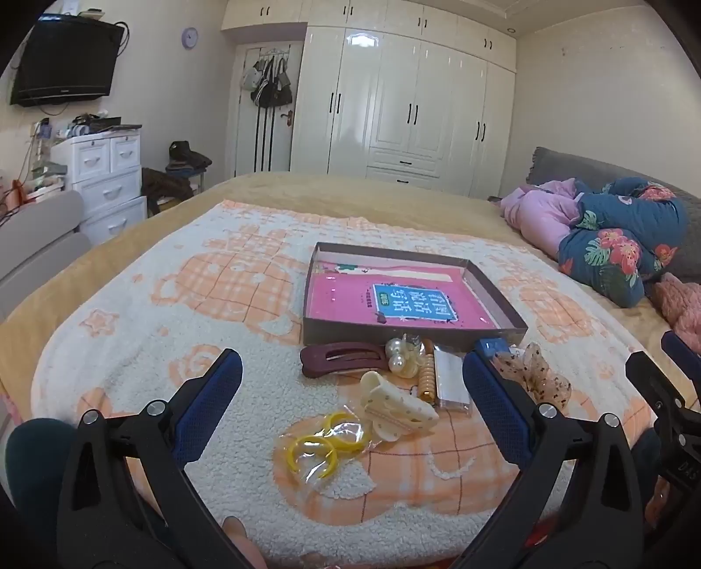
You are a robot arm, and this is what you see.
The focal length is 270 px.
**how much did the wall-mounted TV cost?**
Can't tell from the photo, no price is shown for the TV.

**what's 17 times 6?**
102

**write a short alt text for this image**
Hair accessories and a shallow box sit on a blanket-covered bed, with gripper jaws in the foreground.

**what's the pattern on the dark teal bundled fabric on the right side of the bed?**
Floral, with pink flowers and leaves

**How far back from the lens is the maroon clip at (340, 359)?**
Looks like 25.9 centimetres.

